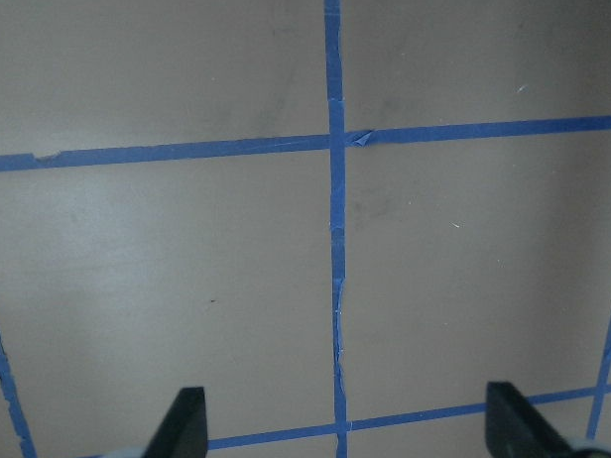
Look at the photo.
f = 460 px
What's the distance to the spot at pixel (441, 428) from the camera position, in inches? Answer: 15.6 in.
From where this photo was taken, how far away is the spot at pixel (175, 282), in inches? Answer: Approximately 12.6 in.
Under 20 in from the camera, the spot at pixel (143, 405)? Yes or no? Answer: Yes.
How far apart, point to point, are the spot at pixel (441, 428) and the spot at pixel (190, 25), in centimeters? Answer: About 36.9 cm.
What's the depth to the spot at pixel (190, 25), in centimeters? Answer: The camera is 26.9 cm from the spot at pixel (190, 25).
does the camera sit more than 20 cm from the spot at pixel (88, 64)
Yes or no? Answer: Yes.
